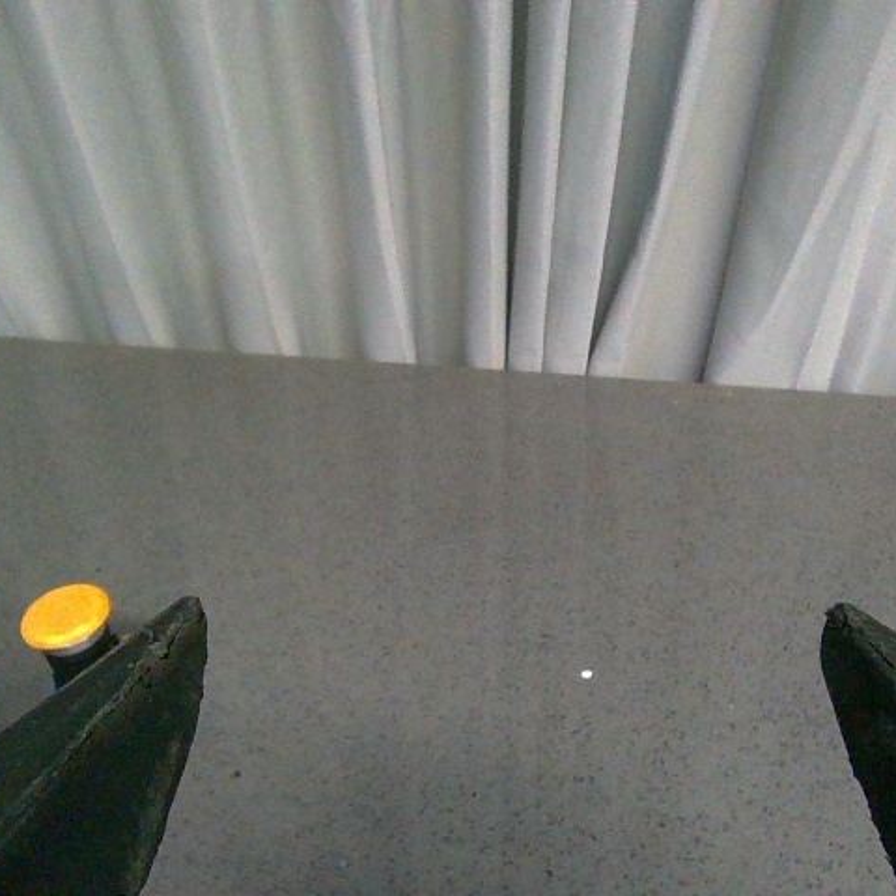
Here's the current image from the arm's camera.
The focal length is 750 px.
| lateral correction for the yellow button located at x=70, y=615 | left by 17.8 cm |
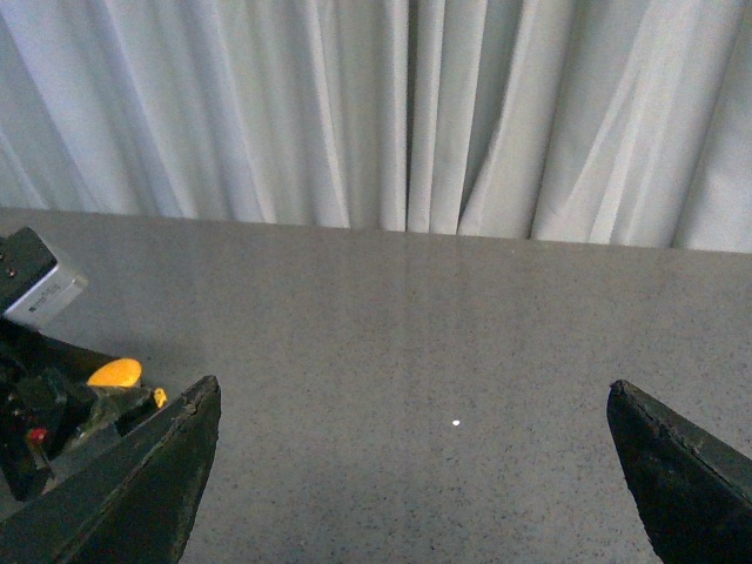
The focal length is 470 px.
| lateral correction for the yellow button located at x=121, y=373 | left by 18.8 cm |
